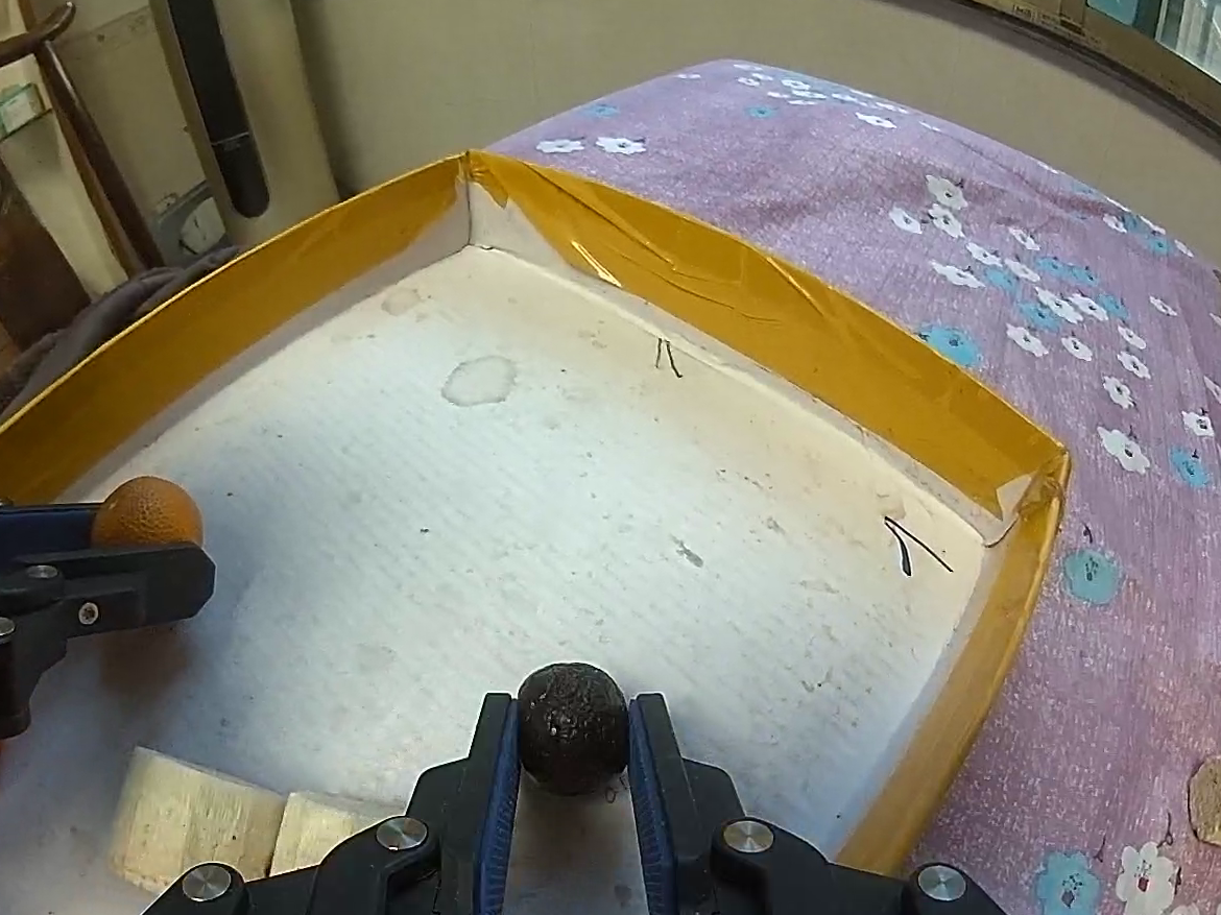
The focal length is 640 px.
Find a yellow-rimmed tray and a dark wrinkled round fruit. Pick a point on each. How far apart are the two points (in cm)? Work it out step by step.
Yellow-rimmed tray: at (498, 417), depth ≈ 18.3 cm
Dark wrinkled round fruit: at (573, 715), depth ≈ 11.2 cm
Offset in the image plane ≈ 7.1 cm
Depth offset = 18.3 − 11.2 = 7.1 cm
Distance = √(offset in the image plane² + depth offset²) = √(7.1² + 7.1²) = 10.0 cm
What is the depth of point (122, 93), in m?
1.067
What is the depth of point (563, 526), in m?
0.162
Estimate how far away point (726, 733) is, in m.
0.131
